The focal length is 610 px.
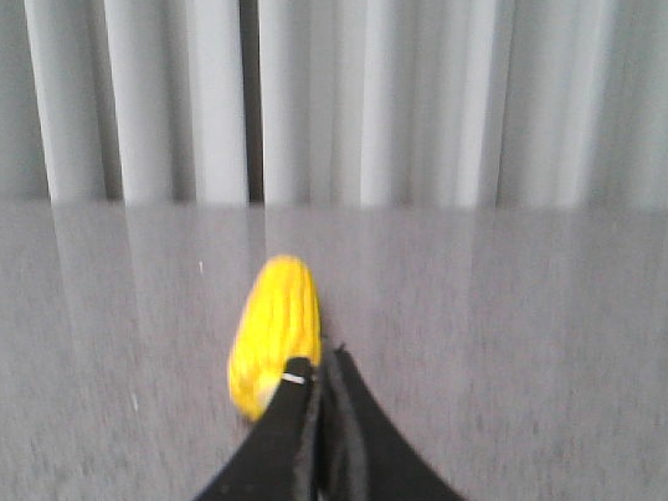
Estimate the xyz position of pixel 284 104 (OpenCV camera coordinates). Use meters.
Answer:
(-0.055, -0.164, 0.683)

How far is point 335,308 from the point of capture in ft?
1.52

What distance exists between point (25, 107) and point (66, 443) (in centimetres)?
54.8

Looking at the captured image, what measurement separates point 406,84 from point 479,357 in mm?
381

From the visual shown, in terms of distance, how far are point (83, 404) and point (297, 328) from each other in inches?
5.03

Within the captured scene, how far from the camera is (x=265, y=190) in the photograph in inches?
28.73

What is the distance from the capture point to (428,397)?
0.36 metres

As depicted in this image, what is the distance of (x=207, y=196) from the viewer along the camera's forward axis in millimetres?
736

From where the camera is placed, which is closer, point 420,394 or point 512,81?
point 420,394

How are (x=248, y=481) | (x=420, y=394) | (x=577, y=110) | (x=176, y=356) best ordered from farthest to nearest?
(x=577, y=110), (x=176, y=356), (x=420, y=394), (x=248, y=481)

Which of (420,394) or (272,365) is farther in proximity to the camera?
(420,394)

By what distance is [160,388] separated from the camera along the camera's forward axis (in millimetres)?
359

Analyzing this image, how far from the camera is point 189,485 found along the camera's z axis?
11.29 inches

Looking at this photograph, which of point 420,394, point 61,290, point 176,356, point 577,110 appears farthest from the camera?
point 577,110

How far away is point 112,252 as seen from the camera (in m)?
0.57

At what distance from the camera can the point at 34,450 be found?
0.31m

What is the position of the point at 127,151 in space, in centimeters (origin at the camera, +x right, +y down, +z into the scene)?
(-24.7, -11.8, 72.1)

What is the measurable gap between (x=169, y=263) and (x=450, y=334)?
260 mm

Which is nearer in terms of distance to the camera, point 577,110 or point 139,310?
point 139,310

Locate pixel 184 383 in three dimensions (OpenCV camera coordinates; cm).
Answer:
(-8.9, 8.0, 36.5)

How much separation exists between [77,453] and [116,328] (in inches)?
5.23

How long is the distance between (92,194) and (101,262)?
0.802 feet

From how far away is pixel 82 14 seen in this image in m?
0.69
